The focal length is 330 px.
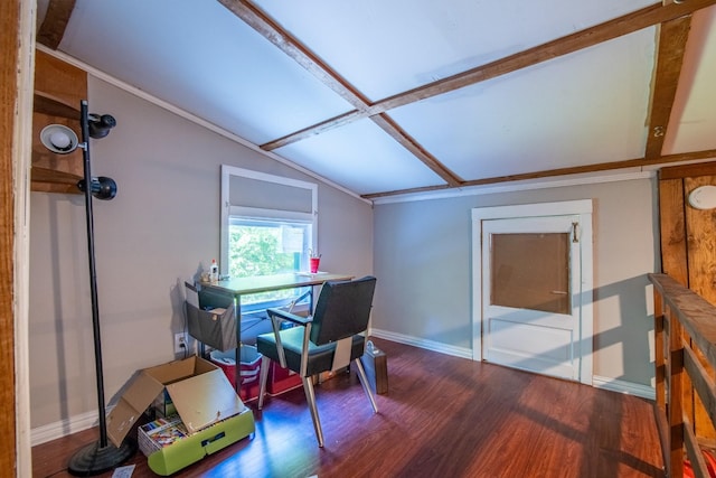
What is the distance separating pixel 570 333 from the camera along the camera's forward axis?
283 centimetres

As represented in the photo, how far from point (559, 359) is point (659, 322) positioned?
0.83 metres

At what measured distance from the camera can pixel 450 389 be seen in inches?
105

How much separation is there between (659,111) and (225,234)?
2.95 metres

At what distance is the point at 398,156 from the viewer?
281cm

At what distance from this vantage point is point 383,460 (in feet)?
5.89

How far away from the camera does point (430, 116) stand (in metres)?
2.19

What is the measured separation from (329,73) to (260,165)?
1.40 metres

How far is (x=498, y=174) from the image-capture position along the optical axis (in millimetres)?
2971

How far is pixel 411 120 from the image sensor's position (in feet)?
7.41

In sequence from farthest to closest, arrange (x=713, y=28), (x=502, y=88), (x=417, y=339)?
(x=417, y=339), (x=502, y=88), (x=713, y=28)

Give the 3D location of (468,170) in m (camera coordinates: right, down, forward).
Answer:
(0.99, -0.61, 2.98)

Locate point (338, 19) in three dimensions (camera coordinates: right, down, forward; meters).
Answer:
(-0.09, -1.00, 1.52)

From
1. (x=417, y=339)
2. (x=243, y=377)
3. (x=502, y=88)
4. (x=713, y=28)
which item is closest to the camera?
(x=713, y=28)

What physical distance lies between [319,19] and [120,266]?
76.7 inches

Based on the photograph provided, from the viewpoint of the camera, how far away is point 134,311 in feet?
7.38

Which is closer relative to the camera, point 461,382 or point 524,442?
point 524,442

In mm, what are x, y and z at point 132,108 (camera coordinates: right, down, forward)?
(-1525, -885, 2238)

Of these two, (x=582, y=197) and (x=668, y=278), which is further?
(x=582, y=197)

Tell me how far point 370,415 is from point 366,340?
49cm

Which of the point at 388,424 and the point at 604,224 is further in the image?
the point at 604,224

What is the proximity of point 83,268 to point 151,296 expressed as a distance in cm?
43

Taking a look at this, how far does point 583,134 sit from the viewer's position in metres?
2.18
